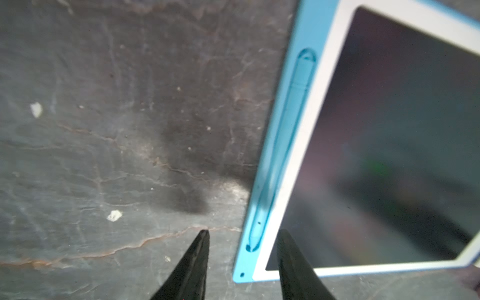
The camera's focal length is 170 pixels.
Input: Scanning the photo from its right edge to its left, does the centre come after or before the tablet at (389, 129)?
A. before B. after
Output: B
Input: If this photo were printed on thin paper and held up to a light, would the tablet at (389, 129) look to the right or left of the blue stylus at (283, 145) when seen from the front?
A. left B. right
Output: B
